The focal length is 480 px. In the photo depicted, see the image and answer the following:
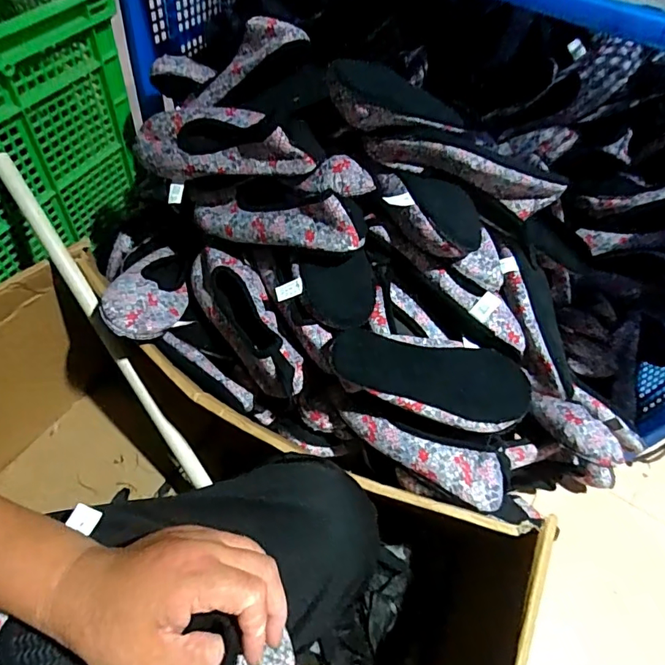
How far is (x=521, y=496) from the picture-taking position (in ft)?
2.812

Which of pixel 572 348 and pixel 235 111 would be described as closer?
pixel 235 111

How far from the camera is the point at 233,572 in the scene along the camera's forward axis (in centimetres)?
28.6

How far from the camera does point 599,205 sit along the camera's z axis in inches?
30.31

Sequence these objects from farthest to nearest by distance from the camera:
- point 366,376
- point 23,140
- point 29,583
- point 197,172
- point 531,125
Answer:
point 531,125 > point 23,140 > point 197,172 > point 366,376 > point 29,583

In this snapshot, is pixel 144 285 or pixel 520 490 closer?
pixel 144 285

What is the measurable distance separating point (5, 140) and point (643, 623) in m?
1.177

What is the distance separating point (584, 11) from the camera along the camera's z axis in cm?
48.2

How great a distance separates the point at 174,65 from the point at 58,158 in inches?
9.09

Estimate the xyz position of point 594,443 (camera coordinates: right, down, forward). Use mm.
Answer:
(361, 152, 677)

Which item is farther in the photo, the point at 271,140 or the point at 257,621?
the point at 271,140

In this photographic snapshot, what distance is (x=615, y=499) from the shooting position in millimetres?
886

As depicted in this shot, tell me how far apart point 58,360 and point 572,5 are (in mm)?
831

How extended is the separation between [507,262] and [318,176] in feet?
0.971

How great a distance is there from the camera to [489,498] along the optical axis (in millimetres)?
564

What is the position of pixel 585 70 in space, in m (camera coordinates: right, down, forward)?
(0.405, -0.420, 0.771)

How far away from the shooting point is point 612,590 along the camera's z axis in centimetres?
80.3

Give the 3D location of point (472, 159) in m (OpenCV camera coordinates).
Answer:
(0.170, -0.210, 0.581)

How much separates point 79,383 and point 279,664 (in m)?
0.639

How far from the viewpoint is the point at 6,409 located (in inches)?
28.43

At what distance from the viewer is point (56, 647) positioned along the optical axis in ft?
1.013

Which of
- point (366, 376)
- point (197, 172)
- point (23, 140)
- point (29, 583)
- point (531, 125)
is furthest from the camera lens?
point (531, 125)

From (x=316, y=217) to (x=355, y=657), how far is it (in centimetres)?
57.5
